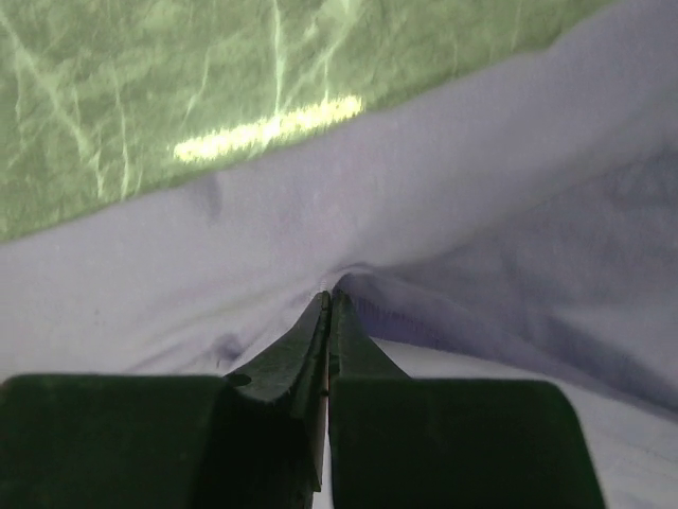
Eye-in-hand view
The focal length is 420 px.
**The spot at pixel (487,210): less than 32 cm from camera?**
yep

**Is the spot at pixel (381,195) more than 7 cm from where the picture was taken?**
yep

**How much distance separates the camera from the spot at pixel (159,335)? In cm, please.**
21.9 cm

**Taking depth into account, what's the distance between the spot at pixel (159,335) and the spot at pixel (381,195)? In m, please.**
0.144 m

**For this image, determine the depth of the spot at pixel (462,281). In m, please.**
0.164 m

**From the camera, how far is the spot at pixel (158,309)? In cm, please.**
21.3 cm

